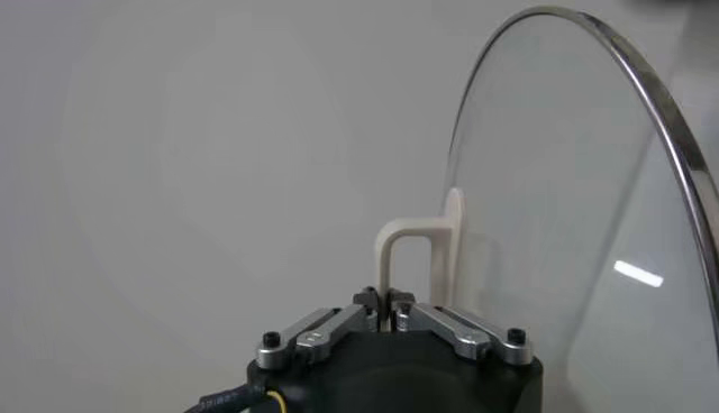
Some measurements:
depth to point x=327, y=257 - 576 mm
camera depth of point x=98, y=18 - 497 mm
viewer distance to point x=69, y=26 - 501 mm
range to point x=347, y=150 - 528 mm
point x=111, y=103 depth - 530 mm
